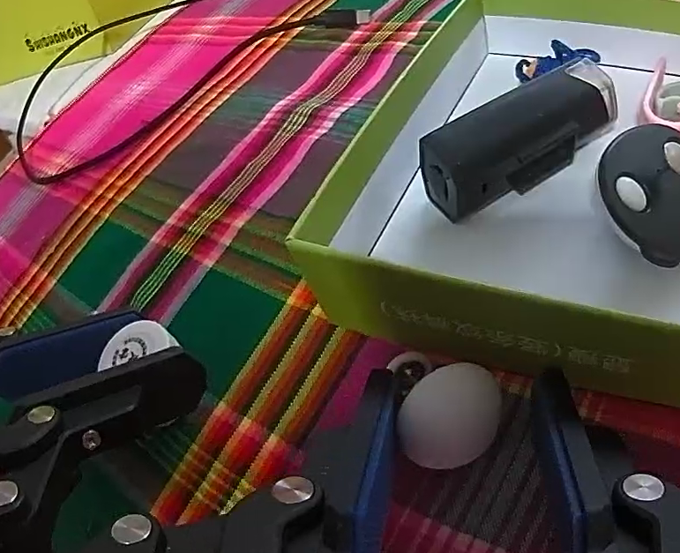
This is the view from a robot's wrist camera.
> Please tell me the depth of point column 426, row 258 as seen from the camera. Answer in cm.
15.6
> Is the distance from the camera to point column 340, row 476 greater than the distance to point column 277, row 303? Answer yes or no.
No.
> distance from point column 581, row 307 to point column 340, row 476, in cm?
5.3
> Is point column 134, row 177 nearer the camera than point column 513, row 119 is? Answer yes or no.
No.
